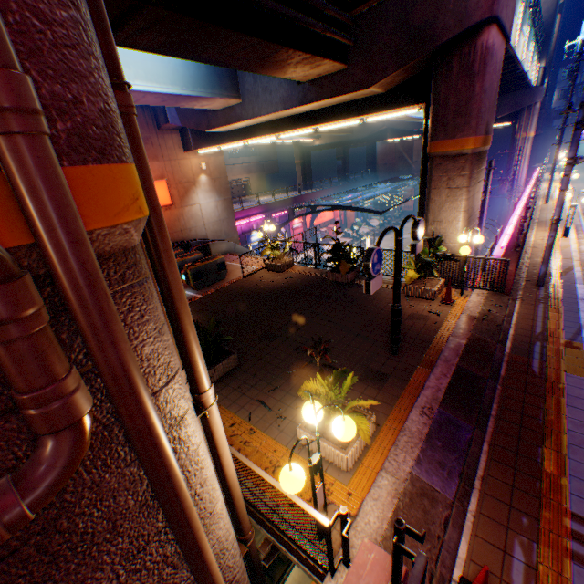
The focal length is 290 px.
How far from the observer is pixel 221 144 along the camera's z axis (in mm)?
17266

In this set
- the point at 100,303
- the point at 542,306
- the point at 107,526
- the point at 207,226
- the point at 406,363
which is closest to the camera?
the point at 100,303

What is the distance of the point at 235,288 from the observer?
12961mm

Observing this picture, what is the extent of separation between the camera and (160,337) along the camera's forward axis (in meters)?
2.12

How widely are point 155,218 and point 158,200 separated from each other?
5.9 inches

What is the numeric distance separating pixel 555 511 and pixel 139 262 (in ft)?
20.7

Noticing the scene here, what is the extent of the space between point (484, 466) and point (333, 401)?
111 inches

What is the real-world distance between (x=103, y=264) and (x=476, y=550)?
5.55 metres

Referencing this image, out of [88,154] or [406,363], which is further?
[406,363]

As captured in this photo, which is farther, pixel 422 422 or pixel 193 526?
pixel 422 422

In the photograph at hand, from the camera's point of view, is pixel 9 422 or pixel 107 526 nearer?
pixel 9 422

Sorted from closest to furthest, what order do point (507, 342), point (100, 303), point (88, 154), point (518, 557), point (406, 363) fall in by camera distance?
1. point (100, 303)
2. point (88, 154)
3. point (518, 557)
4. point (406, 363)
5. point (507, 342)

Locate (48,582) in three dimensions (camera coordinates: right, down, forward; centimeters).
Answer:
(-147, 176, 177)

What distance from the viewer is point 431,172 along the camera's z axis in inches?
408

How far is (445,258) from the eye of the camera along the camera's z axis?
9695 mm

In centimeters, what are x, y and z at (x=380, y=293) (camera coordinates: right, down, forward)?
(333, 5, 1095)

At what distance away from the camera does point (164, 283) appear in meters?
2.51

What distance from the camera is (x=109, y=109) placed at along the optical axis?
163cm

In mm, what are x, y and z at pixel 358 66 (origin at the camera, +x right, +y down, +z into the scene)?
(2251, -7686, 9938)

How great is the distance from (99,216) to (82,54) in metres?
0.80

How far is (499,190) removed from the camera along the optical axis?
30.6 meters

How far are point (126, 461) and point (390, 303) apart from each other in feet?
30.7

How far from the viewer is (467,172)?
32.0 feet
